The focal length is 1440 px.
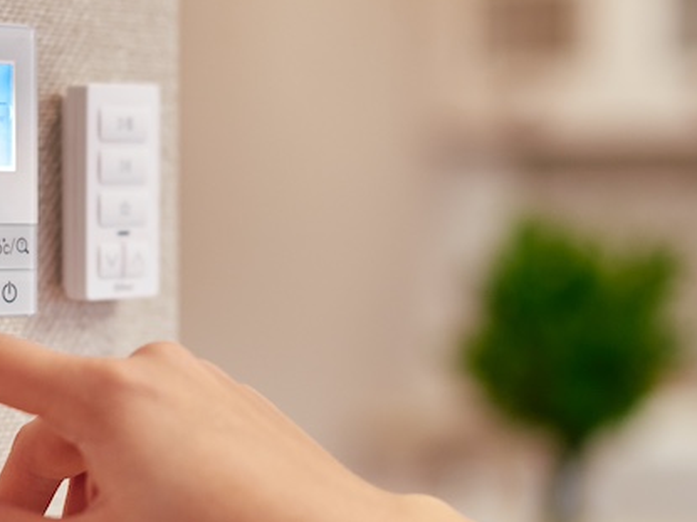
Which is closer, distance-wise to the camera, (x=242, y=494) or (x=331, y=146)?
(x=242, y=494)

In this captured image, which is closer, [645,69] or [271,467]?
[271,467]

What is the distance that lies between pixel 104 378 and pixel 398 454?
11.3 feet

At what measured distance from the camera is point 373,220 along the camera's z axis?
388 cm

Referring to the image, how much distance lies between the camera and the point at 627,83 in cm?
385

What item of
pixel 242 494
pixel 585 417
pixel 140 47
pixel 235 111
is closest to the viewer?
pixel 242 494

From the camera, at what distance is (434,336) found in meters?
4.22

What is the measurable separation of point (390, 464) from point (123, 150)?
3322 mm

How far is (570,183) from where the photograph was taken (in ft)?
14.0

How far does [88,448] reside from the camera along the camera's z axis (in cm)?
48

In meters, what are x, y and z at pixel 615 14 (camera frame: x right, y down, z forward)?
(0.68, -0.63, 3.84)

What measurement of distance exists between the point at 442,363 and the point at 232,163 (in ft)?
3.47

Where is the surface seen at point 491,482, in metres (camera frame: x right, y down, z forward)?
(0.38, 0.59, 3.90)

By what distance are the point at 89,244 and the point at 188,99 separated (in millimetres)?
2754

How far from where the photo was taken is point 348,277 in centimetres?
375

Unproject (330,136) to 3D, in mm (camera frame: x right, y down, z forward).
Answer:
(-48, -313, 3665)

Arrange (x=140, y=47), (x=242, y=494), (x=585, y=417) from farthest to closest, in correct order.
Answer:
(x=585, y=417) → (x=140, y=47) → (x=242, y=494)

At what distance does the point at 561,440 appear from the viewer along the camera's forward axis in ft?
7.53

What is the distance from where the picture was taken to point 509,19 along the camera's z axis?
159 inches

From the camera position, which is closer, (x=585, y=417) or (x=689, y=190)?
(x=585, y=417)

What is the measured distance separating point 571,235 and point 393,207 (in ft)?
5.34

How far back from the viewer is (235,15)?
334cm

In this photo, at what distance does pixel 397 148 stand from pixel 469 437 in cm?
81
